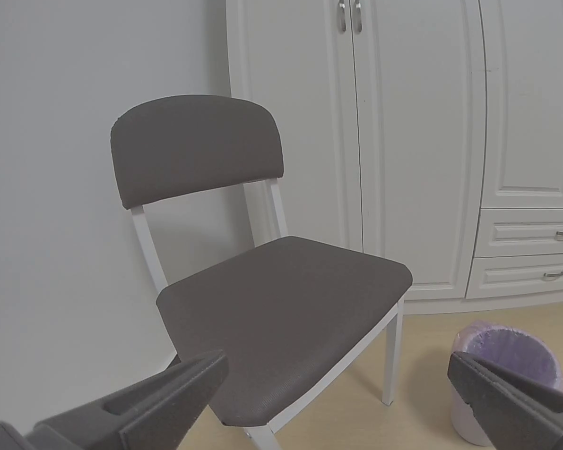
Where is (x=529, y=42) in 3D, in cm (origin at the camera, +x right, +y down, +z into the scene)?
(71.3, -59.5, 39.3)

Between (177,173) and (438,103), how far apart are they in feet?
2.311

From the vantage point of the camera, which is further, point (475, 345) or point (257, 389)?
point (475, 345)

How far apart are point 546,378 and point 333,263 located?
1.785ft

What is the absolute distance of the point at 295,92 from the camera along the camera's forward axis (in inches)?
27.52

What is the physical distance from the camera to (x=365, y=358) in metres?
0.712

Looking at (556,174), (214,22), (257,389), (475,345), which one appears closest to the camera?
(257,389)

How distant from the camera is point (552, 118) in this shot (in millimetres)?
441

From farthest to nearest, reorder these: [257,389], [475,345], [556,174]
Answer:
[556,174] → [475,345] → [257,389]

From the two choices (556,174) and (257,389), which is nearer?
(257,389)

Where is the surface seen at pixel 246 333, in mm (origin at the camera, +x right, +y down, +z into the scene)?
(-51, 147, 322)

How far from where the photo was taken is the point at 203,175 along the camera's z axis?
1.686 feet

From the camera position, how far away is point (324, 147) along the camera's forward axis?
72.8cm

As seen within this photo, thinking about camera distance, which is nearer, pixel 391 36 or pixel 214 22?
pixel 391 36

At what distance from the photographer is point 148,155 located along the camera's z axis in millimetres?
446

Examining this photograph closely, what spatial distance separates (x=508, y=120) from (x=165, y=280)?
1014 millimetres

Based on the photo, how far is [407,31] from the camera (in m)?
0.534

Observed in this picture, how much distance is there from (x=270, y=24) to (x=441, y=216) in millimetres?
821

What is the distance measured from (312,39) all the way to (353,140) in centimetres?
33.2

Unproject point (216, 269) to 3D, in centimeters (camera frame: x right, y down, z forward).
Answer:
(-14.2, 9.4, 53.0)

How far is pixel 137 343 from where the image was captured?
63.4cm

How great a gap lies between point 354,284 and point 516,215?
0.696 meters

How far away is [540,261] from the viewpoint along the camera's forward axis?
0.584m
